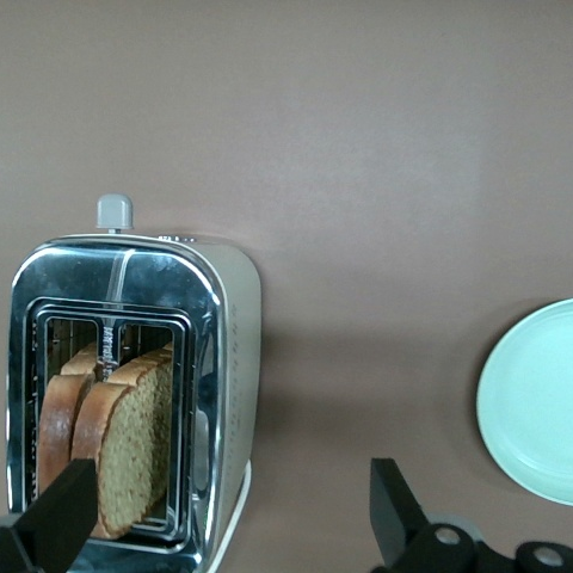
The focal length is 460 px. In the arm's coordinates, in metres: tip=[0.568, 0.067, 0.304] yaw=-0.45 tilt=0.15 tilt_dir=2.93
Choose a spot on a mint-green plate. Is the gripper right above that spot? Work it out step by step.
Mint-green plate: at (561, 376)
Spot straight below the gripper: (297, 315)
Error right in the image ~ 0.251 m
Error up in the image ~ -0.058 m
Image right, in the arm's axes = (cos(yaw), sin(yaw)) = (cos(-0.45), sin(-0.45)) = (0.900, -0.435)
Image up, in the arm's axes = (-sin(yaw), cos(yaw)) = (0.435, 0.900)
Move = error right * image right + error up * image up = 0.251 * (0.900, -0.435) + (-0.058) * (0.435, 0.900) = (0.201, -0.161) m
Target = tip + move = (0.568, 0.067) + (0.201, -0.161) = (0.769, -0.094) m
Length of the move = sqrt(0.201**2 + (-0.161)**2) = 0.258 m
Lined up (within 0.02 m)? 0.258 >= 0.02, so no
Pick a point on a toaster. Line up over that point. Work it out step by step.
Toaster: at (121, 291)
Spot straight below the gripper: (297, 315)
Error right in the image ~ -0.099 m
Error up in the image ~ 0.047 m
Image right, in the arm's axes = (cos(yaw), sin(yaw)) = (cos(-0.45), sin(-0.45)) = (0.900, -0.435)
Image up, in the arm's axes = (-sin(yaw), cos(yaw)) = (0.435, 0.900)
Move = error right * image right + error up * image up = -0.099 * (0.900, -0.435) + 0.047 * (0.435, 0.900) = (-0.069, 0.085) m
Target = tip + move = (0.568, 0.067) + (-0.069, 0.085) = (0.499, 0.152) m
Length of the move = sqrt((-0.069)**2 + 0.085**2) = 0.109 m
Lined up before the move (within 0.02 m)? 0.109 >= 0.02, so no
